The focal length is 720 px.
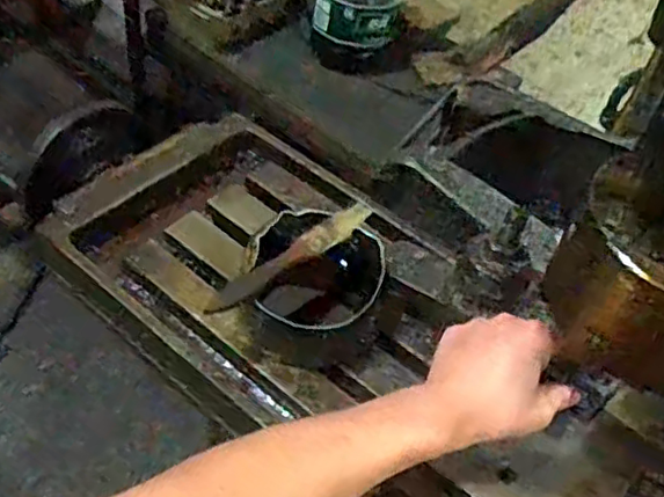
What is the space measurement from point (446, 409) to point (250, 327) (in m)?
0.171

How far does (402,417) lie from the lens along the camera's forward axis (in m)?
0.411

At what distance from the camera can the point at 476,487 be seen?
0.480 meters

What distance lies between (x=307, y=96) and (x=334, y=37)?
136 millimetres

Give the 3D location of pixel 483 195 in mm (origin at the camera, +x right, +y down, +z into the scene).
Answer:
(133, -47, 650)

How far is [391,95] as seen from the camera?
162.3cm

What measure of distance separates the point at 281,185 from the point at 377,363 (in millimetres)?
207

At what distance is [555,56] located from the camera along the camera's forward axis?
1.738 m

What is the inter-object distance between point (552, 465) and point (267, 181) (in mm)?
344

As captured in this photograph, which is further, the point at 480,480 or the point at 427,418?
the point at 480,480

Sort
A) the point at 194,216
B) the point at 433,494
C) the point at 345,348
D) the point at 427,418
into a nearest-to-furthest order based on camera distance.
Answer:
the point at 427,418, the point at 433,494, the point at 345,348, the point at 194,216

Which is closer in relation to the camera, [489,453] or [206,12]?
[489,453]

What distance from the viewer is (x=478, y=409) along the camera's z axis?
1.423 ft

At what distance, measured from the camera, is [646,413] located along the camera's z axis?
0.493 meters

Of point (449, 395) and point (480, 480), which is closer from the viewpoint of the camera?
point (449, 395)

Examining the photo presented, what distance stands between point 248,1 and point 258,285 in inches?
53.44

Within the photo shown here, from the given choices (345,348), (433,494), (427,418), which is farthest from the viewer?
(345,348)

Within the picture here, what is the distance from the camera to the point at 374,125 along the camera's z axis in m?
1.631

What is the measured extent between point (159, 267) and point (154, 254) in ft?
0.043

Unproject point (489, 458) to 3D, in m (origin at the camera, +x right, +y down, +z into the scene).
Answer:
(0.106, 0.142, 0.495)

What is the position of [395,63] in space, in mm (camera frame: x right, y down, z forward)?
(138, -405, 1602)

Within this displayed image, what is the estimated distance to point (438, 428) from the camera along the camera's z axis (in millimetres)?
416

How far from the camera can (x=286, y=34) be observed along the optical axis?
175.7 cm
